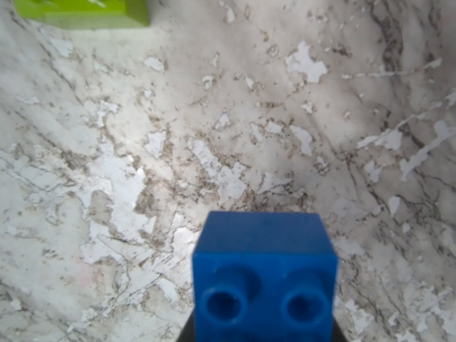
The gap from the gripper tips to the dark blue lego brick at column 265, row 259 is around 5.0 cm.
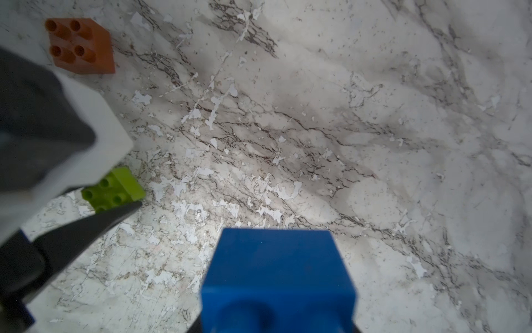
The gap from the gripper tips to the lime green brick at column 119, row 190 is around 14.2 cm.
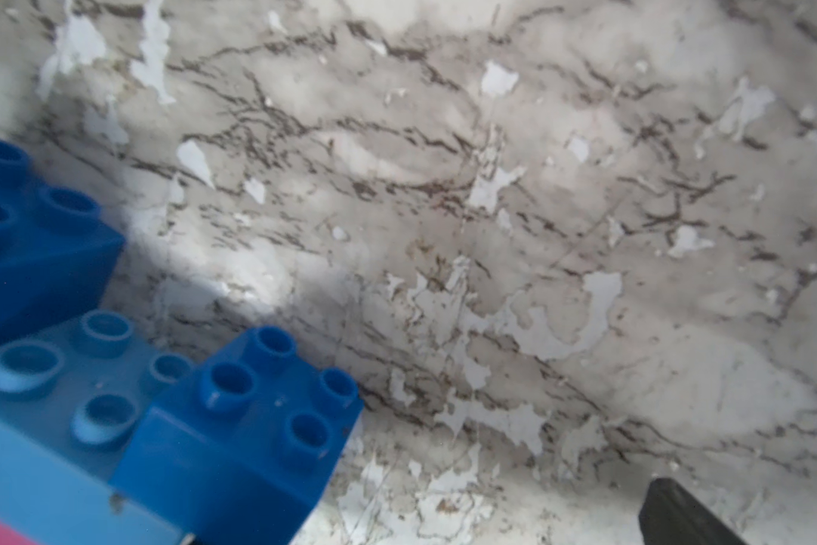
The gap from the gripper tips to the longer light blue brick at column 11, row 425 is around 8.2 cm.
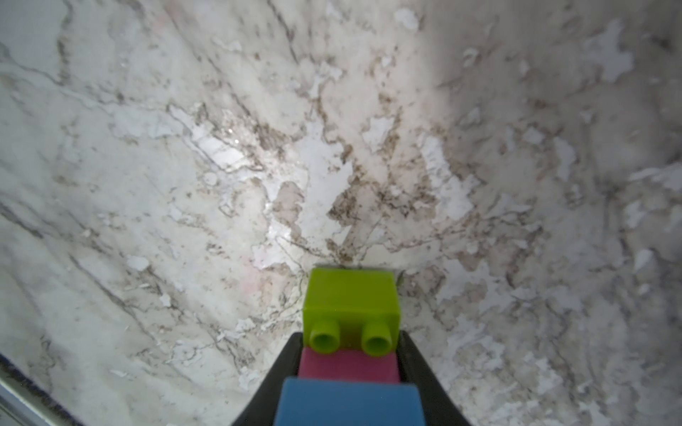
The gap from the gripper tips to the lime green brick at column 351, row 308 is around 2.8 cm.
